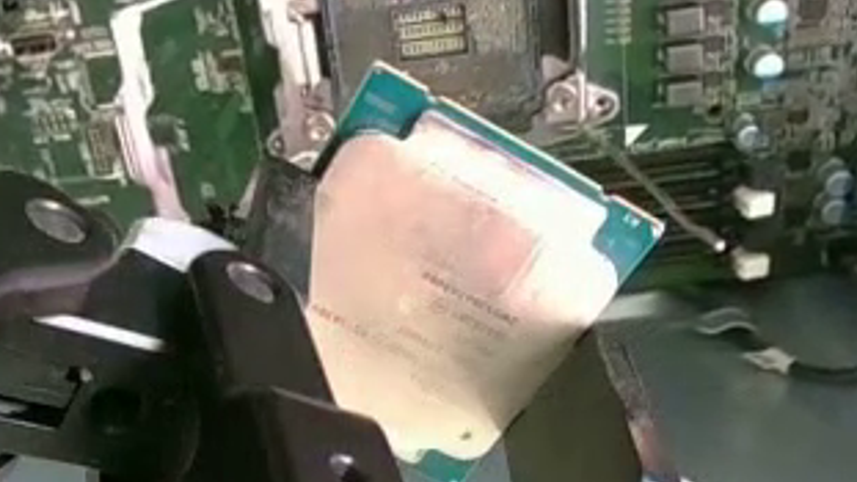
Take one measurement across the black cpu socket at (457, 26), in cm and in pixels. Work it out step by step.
Actual size ≈ 5.8 cm
Opposite edges: (327, 42), (537, 17)
Apparent size = √((537 - 327)² + (42 - 17)²) = 211 px
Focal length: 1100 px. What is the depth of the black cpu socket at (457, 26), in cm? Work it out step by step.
Distance from the camera = focal length · actual size / apparent size = 1100 · 5.8 / 211 = 30.2 cm
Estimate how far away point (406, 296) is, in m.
0.146
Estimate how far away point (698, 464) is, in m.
0.278
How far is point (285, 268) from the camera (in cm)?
14.2
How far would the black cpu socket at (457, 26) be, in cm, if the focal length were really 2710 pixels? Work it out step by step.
Distance from the camera = focal length · actual size / apparent size = 2710 · 5.8 / 211 = 74.5 cm
